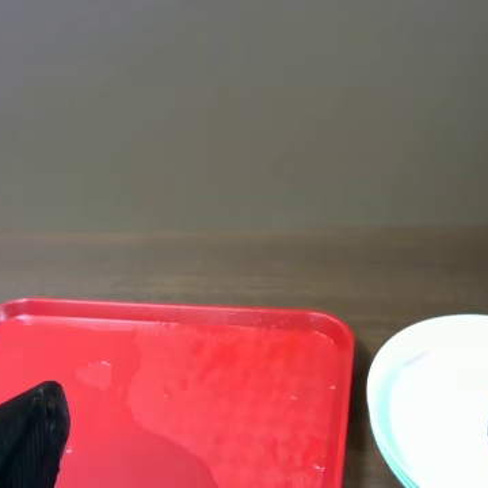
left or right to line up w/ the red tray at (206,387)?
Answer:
left
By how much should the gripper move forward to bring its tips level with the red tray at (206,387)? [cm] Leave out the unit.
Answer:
20.5
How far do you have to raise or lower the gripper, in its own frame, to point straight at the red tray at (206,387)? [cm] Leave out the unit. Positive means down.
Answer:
18.5
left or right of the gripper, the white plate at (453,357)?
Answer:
right
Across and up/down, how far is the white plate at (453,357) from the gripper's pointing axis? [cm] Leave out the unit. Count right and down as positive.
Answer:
[13.6, 15.4]
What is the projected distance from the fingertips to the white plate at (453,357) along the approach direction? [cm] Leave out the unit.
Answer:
20.6
